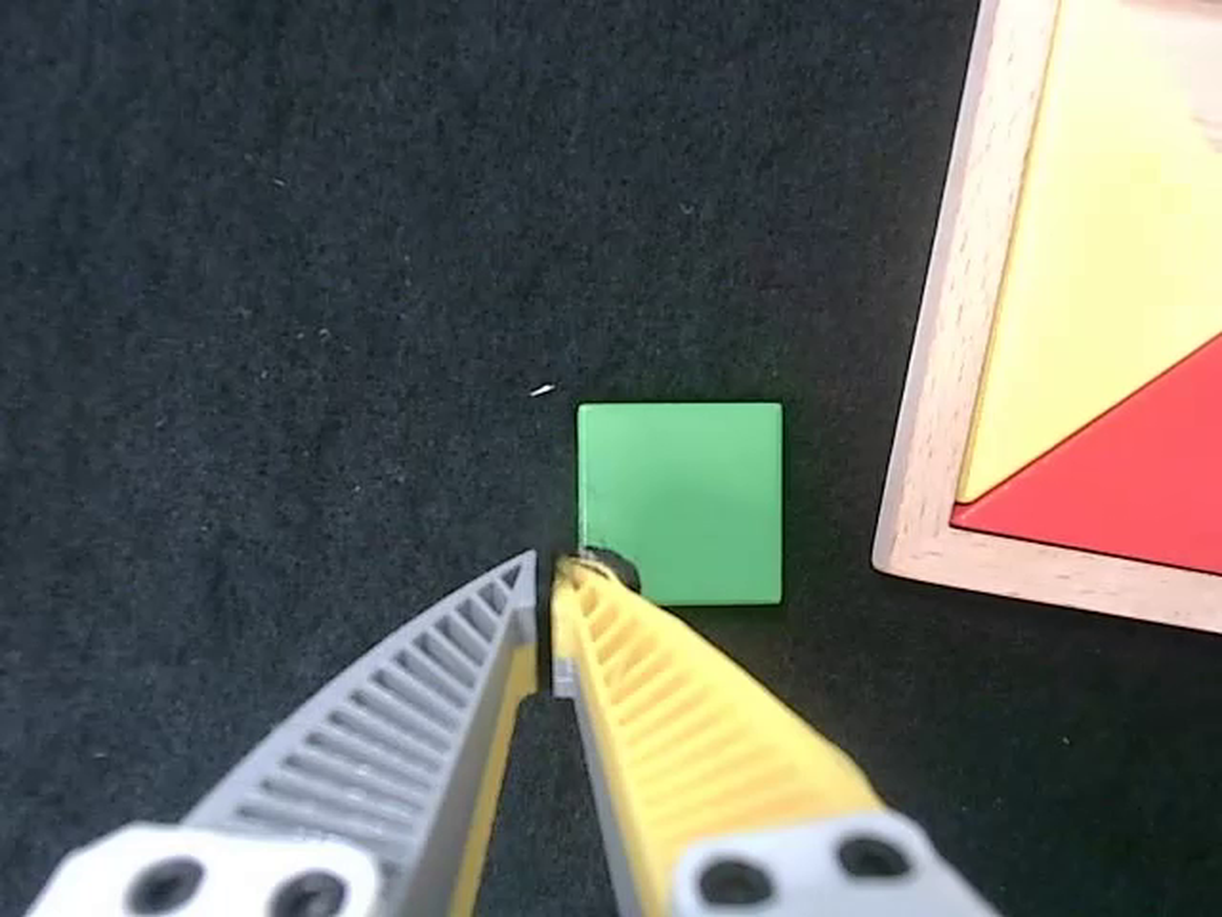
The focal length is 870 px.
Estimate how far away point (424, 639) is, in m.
0.111
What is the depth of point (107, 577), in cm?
16.0
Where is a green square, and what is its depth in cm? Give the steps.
Position in the image: (676, 478)
Edges: (579, 504), (779, 504)
Span in the image = 779 - 579 = 200 px
Actual span: about 3.4 cm
Depth = focal length * actual span / span in the image = 870 * 3.4 / 200 = 14.8 cm
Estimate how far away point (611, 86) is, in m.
0.157
